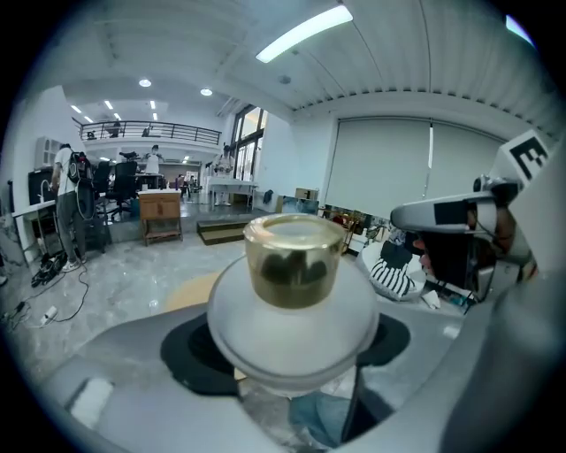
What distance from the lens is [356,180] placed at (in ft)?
6.742

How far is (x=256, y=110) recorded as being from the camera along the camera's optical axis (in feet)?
12.424

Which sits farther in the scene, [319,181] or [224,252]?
[319,181]

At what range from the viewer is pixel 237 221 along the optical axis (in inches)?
93.00

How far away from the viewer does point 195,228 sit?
6.700 ft

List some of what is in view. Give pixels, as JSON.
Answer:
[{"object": "gold cap", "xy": [294, 259]}]

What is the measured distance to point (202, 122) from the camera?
15.509 feet

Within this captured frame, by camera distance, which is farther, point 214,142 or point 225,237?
point 214,142

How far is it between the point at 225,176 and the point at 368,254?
338.4cm

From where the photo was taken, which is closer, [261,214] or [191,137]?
[261,214]

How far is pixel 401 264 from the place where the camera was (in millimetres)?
1355

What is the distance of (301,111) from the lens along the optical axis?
229.6 centimetres

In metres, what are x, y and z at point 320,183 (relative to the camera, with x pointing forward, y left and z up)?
(2.347, -0.636, 0.846)

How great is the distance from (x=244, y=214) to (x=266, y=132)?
94.21 inches

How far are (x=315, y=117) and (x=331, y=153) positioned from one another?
877 millimetres

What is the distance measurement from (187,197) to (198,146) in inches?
124.08

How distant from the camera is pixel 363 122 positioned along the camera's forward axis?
5.750 ft

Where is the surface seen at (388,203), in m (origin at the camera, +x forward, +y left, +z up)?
(1.785, -1.613, 0.403)
